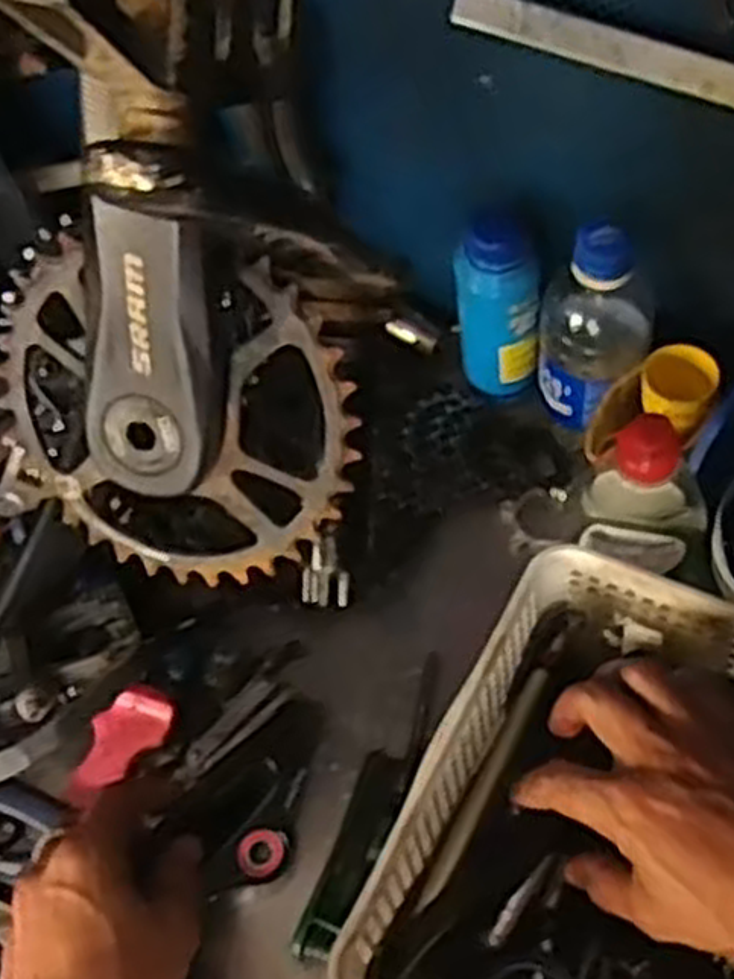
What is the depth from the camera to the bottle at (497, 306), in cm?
65.0
